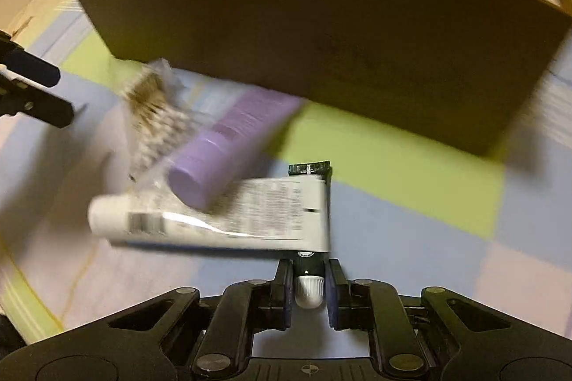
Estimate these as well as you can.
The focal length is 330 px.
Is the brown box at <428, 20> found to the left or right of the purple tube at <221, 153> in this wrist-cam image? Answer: Right
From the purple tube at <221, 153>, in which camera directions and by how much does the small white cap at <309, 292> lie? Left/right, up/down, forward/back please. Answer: Right by 48 mm, then down by 65 mm, then back by 35 mm
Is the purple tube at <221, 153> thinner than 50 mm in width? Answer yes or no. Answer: Yes
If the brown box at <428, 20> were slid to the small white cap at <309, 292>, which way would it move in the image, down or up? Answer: Down
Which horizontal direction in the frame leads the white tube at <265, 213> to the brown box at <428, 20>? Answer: Right
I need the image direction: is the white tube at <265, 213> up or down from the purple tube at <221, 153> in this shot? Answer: Down
